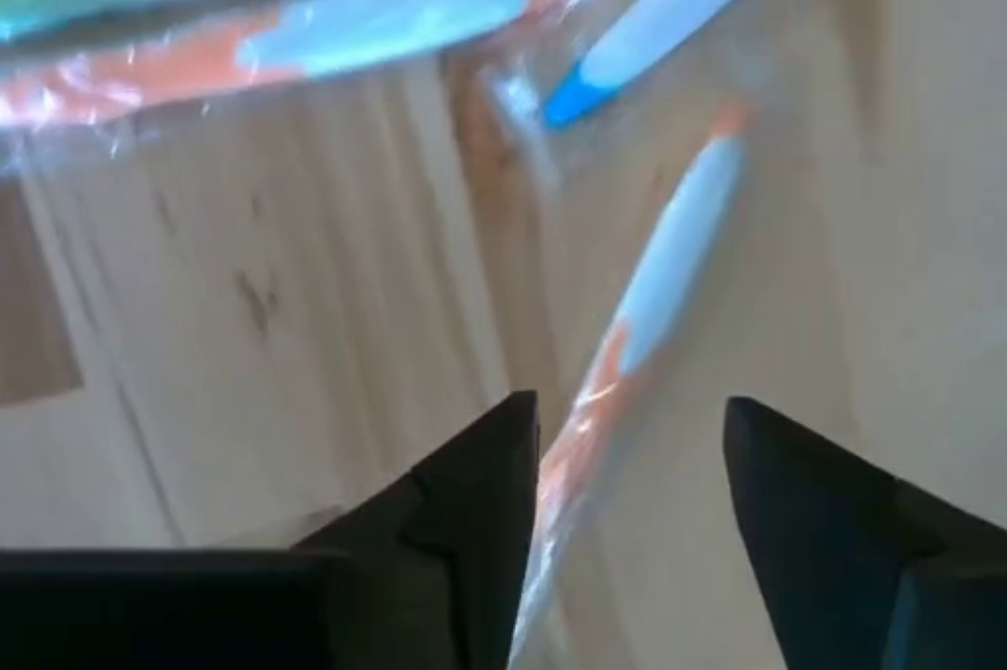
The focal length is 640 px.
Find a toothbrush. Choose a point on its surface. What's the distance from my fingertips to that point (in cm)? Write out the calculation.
Where the fingertips would meet: at (635, 435), depth ~ 11.0 cm
Toothbrush: at (604, 61), depth ~ 14.8 cm
Ahead = object depth - fingertip depth = 14.8 - 11.0 = 3.8 cm
Right of the fingertips ~ -0.3 cm
Down from the fingertips ~ -8.0 cm
Total distance = sqrt(ahead**2 + right**2 + down**2) = sqrt(3.8**2 + (-0.3)**2 + (-8.0)**2) = 8.9 cm
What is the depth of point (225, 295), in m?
0.136
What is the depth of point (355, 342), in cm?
14.2
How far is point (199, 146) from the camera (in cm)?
13.1
